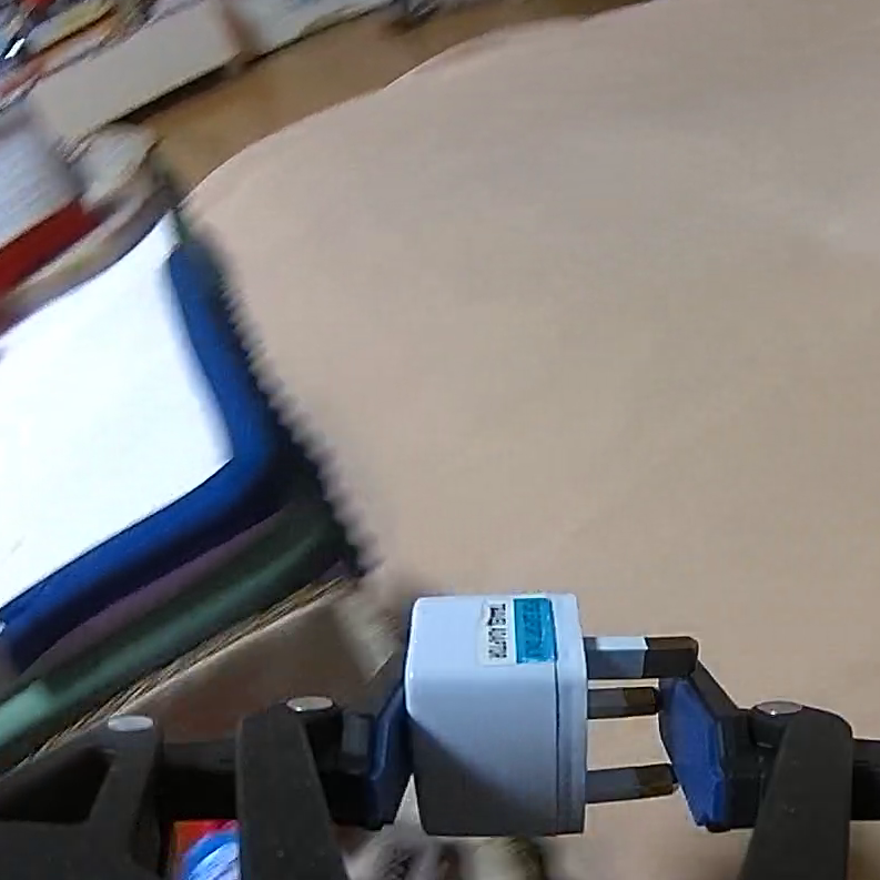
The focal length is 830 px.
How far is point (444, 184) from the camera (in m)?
0.489
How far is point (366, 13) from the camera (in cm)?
246.7
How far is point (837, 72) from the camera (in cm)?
50.2
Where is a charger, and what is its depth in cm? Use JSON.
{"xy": [498, 670], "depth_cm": 11.2}
